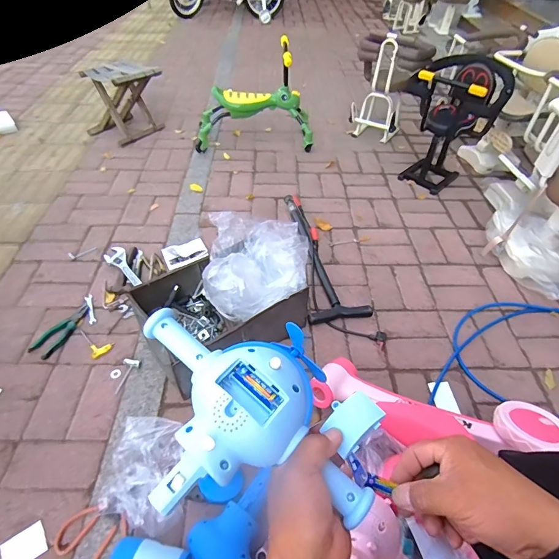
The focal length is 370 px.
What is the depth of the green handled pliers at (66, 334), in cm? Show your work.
Edges: (29, 353), (84, 304)
True span parallel to the image plane ≈ 21.0 cm
Span in pixels = sqrt((84 - 29)^2 + (353 - 304)^2) = 74 px
Distance from the camera = focal length * true span / span in pixels = 370 * 21.0 / 74 = 105.0 cm
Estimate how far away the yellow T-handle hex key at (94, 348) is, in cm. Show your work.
Edges: (79, 330), (113, 346)
True span parallel to the image plane ≈ 10.5 cm
Span in pixels = sqrt((113 - 79)^2 + (346 - 330)^2) = 38 px
Distance from the camera = focal length * true span / span in pixels = 370 * 10.5 / 38 = 102.2 cm
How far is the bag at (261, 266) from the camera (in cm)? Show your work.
Edges: (244, 214), (244, 322)
True span parallel to the image plane ≈ 29.1 cm
Span in pixels = 322 - 214 = 108 px
Distance from the camera = focal length * true span / span in pixels = 370 * 29.1 / 108 = 99.7 cm
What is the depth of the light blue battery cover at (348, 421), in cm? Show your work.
Edges: (381, 408), (338, 454)
True span parallel to the image plane ≈ 6.3 cm
Span in pixels = sqrt((381 - 338)^2 + (454 - 408)^2) = 63 px
Distance from the camera = focal length * true span / span in pixels = 370 * 6.3 / 63 = 37.0 cm
